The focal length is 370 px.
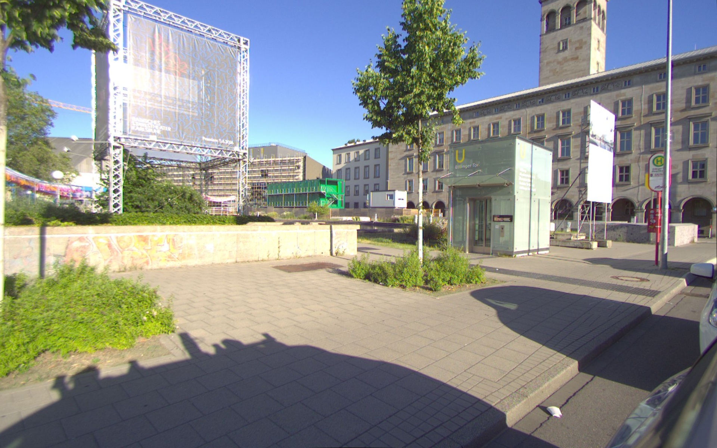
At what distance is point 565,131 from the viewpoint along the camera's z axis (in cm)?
5289

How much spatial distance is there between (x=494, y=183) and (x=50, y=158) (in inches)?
2874

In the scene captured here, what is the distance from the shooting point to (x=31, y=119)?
54.1m

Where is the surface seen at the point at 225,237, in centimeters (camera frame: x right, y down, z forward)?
(-320, 42, 923)

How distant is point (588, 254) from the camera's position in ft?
47.8

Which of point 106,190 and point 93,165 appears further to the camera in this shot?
point 93,165

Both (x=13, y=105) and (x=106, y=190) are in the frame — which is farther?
(x=106, y=190)

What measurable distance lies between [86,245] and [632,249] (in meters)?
20.8

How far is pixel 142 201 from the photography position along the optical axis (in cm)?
1457

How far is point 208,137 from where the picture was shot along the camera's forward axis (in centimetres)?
1540

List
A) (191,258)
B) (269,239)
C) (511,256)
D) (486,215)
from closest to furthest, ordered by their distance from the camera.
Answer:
(191,258) → (269,239) → (511,256) → (486,215)

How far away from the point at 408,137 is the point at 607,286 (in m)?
5.10

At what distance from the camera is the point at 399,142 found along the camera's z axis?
28.2 feet

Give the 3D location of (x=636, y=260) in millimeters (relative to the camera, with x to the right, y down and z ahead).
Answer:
(9680, 1332, 12706)

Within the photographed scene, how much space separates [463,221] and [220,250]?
9.58 metres

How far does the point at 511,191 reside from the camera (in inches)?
526

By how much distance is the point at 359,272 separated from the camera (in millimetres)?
7958

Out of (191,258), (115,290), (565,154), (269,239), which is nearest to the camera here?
(115,290)

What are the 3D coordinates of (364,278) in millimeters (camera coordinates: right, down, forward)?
(224, 1181, 7745)

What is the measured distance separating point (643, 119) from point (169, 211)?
5506cm

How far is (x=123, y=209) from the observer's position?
14974 millimetres

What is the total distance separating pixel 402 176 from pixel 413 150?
18.6 feet

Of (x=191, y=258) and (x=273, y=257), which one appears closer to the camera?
(x=191, y=258)
